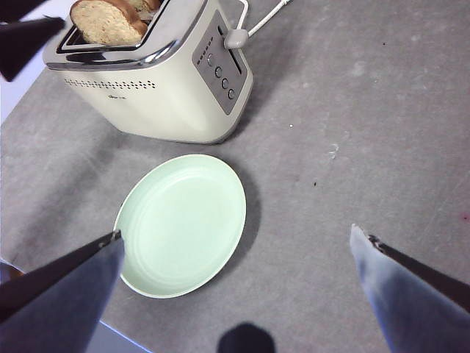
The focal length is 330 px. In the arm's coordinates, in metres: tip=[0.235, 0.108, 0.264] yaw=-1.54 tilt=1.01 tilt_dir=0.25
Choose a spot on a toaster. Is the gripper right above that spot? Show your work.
Toaster: at (154, 81)
Where the gripper would land: (322, 337)
Error right in the picture ≈ -0.136 m
Error up in the picture ≈ 0.252 m
Picture right, in the arm's axes = (cos(yaw), sin(yaw)) = (cos(-1.54), sin(-1.54)) = (0.031, -1.000)
Picture up, in the arm's axes = (-sin(yaw), cos(yaw)) = (1.000, 0.031)
Move = error right · picture right + error up · picture up = -0.136 · (0.031, -1.000) + 0.252 · (1.000, 0.031) = (0.248, 0.144) m
New position = tip + move = (0.235, 0.108) + (0.248, 0.144) = (0.483, 0.252) m
Length of the move = √(0.248² + 0.144²) = 0.287 m
Lined up (within 0.02 m)? 0.287 ≥ 0.02, so no
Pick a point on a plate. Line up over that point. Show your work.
Plate: at (181, 224)
Where the gripper would land: (322, 337)
Error right in the picture ≈ -0.170 m
Error up in the picture ≈ 0.147 m
Picture right, in the arm's axes = (cos(yaw), sin(yaw)) = (cos(-1.54), sin(-1.54)) = (0.031, -1.000)
Picture up, in the arm's axes = (-sin(yaw), cos(yaw)) = (1.000, 0.031)
Move = error right · picture right + error up · picture up = -0.170 · (0.031, -1.000) + 0.147 · (1.000, 0.031) = (0.142, 0.175) m
New position = tip + move = (0.235, 0.108) + (0.142, 0.175) = (0.377, 0.283) m
Length of the move = √(0.142² + 0.175²) = 0.225 m
Lined up to begin with (within 0.02 m)? 0.225 ≥ 0.02, so no
